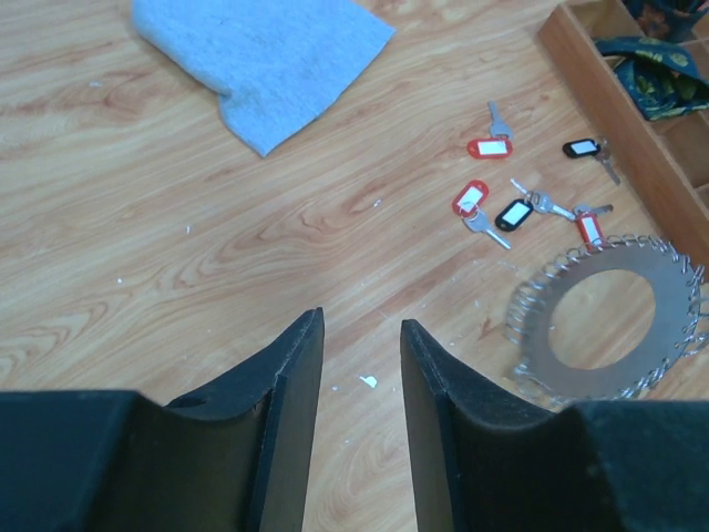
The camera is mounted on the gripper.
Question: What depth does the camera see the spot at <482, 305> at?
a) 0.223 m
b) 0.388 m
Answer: b

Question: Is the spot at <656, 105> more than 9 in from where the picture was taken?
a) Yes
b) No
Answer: a

